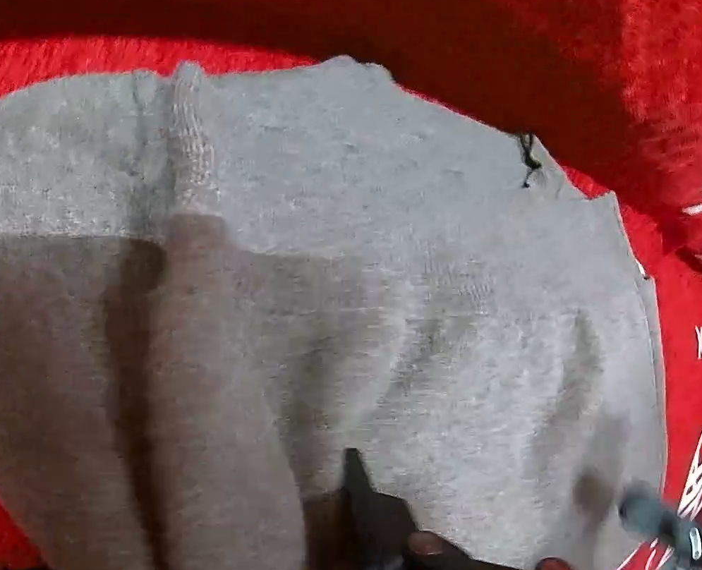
Out of the grey garment seen at (267, 290) and the point at (137, 426), which is closer in?
point at (137, 426)
Range to the point at (599, 444)? Use centimeters. Leave out the unit.
21.8
Has the point at (578, 286) got more than 10 cm of space between it and the camera? Write 1 for yes and 0 for no.
1
Depth of the point at (5, 555) from the viewer? Use centimeters. Leave out the unit.
7.6
How far away does the point at (359, 341) sit from the point where this was shot? Use centimeters. Leave out the unit.
14.0
